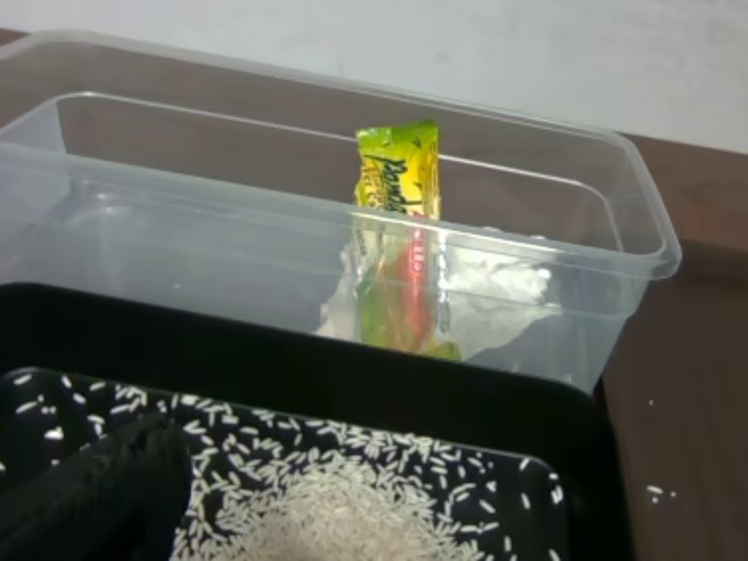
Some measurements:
[request] Sideways, where's the black tray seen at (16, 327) compared to the fingertips?
[reply] For the black tray: 0.186 meters to the left.
[request] After going 0.11 meters forward, am I still short of the black tray? Return a boolean.
[reply] True
